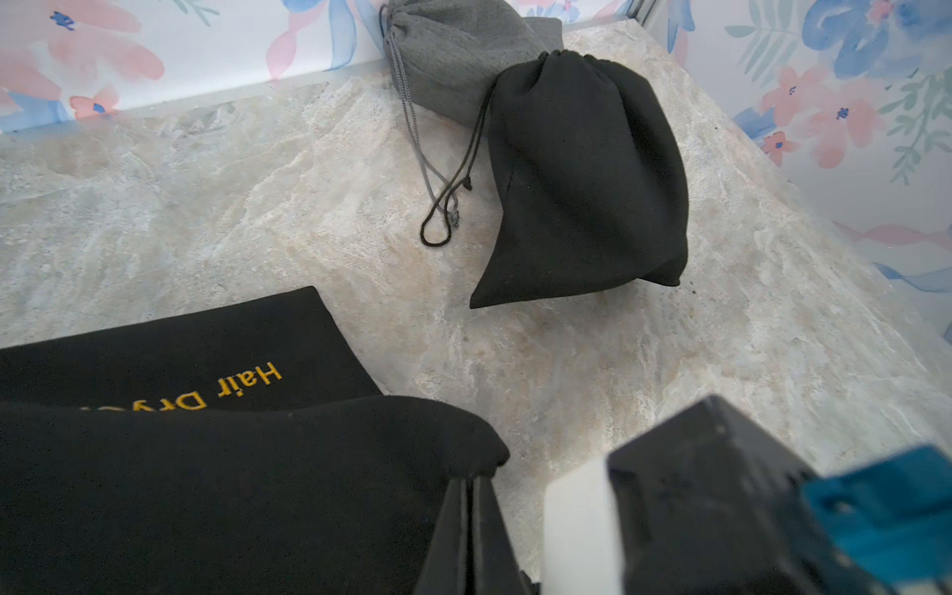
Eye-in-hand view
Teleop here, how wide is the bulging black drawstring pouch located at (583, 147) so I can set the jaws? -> 14.6 centimetres
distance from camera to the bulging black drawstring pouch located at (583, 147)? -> 23.9 centimetres
